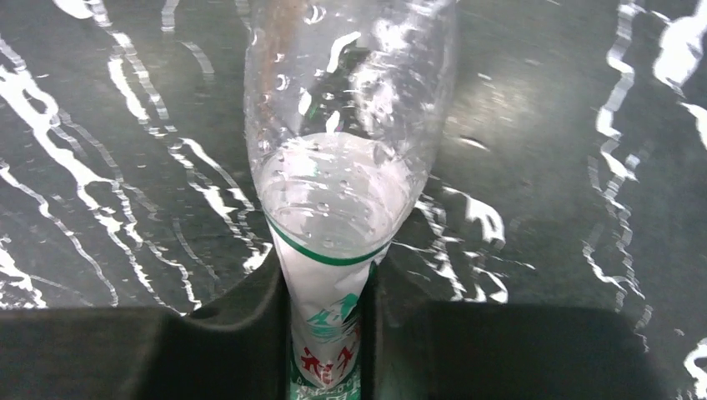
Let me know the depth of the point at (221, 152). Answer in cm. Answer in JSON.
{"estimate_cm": 16.2}

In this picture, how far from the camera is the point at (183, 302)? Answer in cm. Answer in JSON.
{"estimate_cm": 21.3}

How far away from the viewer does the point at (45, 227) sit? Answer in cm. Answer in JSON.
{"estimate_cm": 19.6}

